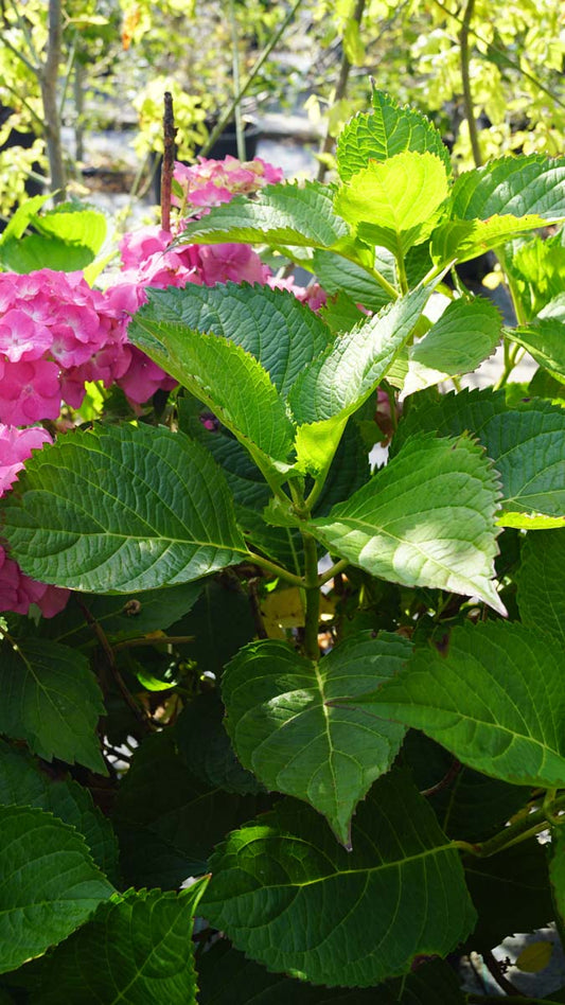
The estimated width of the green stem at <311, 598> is 0.7 cm.
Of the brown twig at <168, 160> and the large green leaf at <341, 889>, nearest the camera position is the large green leaf.
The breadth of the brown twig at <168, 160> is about 0.7 cm.
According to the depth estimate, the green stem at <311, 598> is 80.3 cm from the camera.
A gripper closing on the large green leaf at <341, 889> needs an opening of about 10.0 cm.
